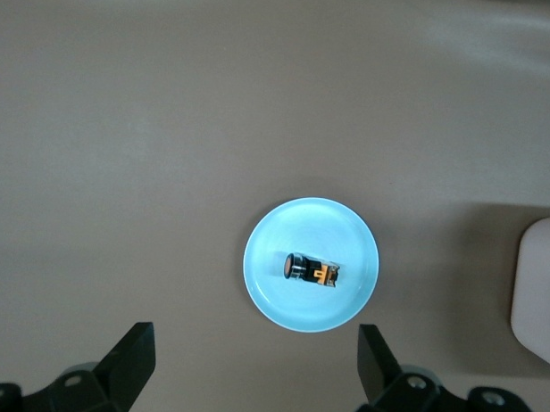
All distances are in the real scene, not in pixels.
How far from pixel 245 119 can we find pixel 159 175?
0.456 feet

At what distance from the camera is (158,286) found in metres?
0.476

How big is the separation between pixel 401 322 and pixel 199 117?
0.408 metres

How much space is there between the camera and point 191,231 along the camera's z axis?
47.6cm

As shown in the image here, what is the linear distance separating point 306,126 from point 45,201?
1.206 ft

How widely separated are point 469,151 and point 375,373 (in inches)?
18.29

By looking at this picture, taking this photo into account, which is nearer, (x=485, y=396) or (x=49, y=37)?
(x=485, y=396)

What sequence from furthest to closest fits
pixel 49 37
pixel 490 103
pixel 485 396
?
pixel 490 103, pixel 49 37, pixel 485 396

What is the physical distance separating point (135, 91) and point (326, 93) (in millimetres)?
258

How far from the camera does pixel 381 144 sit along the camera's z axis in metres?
0.485

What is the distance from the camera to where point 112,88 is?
0.462m

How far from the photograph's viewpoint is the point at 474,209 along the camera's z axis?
19.54 inches

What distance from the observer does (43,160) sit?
0.461 meters

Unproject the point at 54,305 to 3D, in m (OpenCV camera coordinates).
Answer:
(-0.301, 0.136, 0.469)

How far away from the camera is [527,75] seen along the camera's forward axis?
0.492 m

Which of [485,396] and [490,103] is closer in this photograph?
[485,396]

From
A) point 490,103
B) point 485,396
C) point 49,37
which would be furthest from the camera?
point 490,103

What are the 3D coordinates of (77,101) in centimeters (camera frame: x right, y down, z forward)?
(-26.2, -13.9, 46.0)

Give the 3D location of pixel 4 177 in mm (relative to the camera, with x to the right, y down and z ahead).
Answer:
(-358, -37, 459)

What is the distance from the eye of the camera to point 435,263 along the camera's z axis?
1.630 ft

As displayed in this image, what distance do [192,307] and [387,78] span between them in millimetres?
419

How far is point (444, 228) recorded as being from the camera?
495mm
